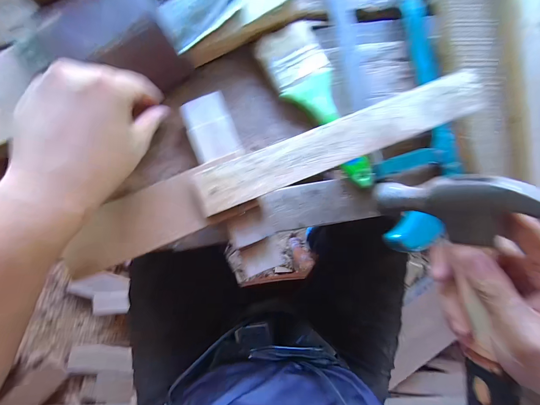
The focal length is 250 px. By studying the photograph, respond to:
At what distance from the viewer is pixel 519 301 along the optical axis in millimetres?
167

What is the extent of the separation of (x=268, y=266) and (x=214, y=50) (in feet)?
0.763

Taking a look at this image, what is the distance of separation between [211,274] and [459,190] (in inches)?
15.69

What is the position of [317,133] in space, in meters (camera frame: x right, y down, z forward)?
(0.045, -0.065, 0.235)

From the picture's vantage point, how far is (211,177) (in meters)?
0.228

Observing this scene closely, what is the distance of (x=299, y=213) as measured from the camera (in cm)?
28.2

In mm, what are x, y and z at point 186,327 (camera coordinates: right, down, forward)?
(-140, 209, 420)

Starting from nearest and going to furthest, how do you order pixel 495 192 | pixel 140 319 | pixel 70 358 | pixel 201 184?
pixel 495 192 → pixel 201 184 → pixel 140 319 → pixel 70 358

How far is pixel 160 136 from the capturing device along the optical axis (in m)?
0.279

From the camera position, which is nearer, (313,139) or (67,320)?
(313,139)

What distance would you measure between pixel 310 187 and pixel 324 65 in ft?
0.434

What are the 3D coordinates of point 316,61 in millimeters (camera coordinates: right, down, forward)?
(51, -153, 273)

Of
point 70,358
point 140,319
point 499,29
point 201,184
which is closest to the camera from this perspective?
point 201,184

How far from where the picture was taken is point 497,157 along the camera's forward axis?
27.8 centimetres

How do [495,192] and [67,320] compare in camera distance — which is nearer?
[495,192]

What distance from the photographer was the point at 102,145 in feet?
0.597

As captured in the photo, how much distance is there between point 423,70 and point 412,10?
2.75 inches

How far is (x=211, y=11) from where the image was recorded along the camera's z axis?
250 mm

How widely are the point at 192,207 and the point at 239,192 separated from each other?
4.6cm

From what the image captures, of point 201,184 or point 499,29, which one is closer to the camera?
point 201,184

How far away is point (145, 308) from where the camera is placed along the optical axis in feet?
1.406

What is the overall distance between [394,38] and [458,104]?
113 mm

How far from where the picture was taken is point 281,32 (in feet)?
0.906
